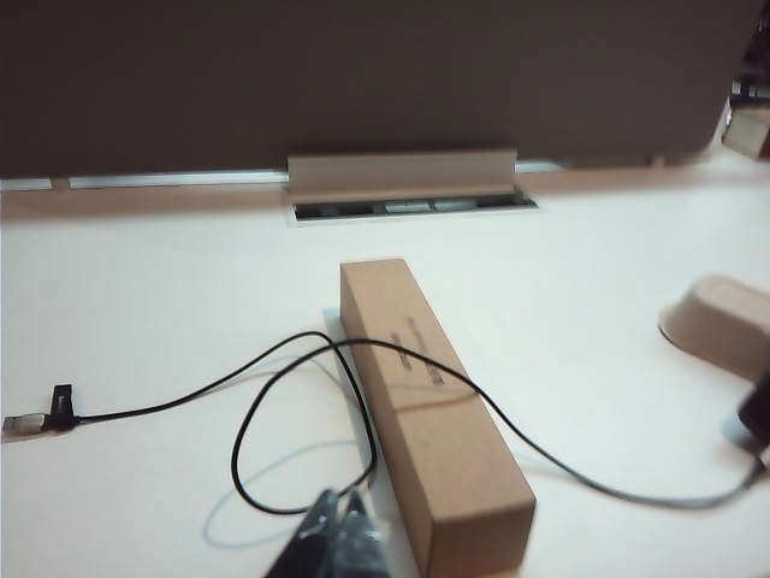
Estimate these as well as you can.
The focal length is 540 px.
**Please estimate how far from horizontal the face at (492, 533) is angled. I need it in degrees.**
87°

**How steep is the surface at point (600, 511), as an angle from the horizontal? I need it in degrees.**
0°

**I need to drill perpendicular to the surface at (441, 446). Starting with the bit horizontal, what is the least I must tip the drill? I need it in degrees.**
87°

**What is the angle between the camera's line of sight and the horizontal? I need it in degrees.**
33°

